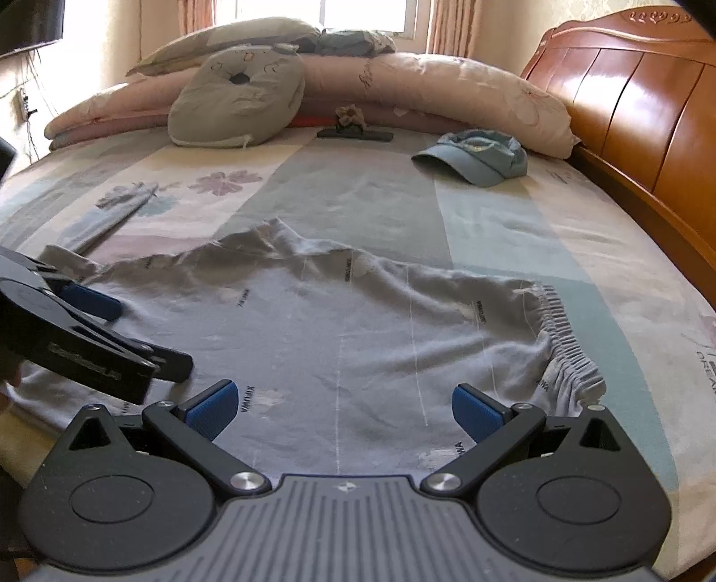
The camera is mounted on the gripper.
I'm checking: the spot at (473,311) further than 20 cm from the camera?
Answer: Yes.
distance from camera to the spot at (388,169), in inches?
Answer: 19.3 in.
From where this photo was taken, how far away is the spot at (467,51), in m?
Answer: Depth: 1.658 m.
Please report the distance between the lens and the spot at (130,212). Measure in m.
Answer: It's about 0.370 m away.
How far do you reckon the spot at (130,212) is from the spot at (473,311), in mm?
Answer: About 431 mm.
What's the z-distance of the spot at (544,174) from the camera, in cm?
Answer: About 59.6 cm.
